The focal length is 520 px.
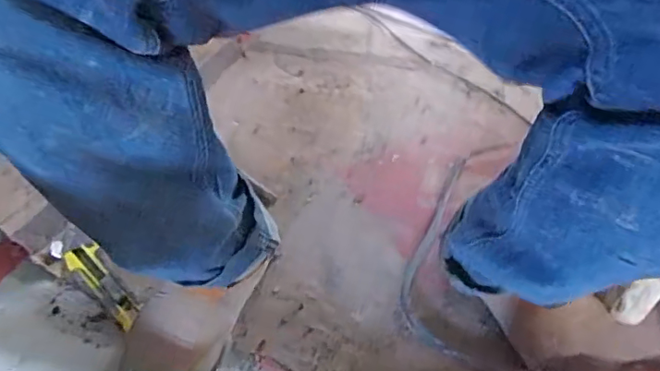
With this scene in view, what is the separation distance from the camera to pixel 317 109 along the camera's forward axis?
792 millimetres

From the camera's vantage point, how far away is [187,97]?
31.1 cm

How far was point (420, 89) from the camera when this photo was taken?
826 millimetres

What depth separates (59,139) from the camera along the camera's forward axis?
26.8 centimetres

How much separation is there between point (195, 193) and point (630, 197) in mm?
275

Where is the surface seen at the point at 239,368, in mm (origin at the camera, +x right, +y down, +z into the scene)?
(-81, 164, 465)

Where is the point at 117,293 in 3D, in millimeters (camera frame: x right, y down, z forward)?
(-210, 108, 515)

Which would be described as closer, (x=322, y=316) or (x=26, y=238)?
(x=322, y=316)

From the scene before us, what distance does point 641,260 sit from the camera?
263 millimetres

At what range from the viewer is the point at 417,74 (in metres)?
0.869

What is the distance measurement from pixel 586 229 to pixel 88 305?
0.468 metres

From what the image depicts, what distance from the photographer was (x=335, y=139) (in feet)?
2.378

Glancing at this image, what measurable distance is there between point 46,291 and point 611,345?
0.540 meters

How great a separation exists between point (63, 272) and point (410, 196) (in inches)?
15.64

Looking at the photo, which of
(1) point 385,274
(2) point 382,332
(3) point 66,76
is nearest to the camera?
(3) point 66,76

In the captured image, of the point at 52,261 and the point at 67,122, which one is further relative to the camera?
the point at 52,261

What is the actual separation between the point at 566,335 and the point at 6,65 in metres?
0.430

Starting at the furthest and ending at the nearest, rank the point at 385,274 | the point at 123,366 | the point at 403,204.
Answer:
the point at 403,204
the point at 385,274
the point at 123,366

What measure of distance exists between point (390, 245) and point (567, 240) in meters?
0.292

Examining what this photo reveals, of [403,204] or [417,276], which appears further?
[403,204]

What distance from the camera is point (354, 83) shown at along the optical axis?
828 mm

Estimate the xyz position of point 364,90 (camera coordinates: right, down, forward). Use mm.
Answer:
(55, -150, 821)

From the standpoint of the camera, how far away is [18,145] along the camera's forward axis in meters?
0.261
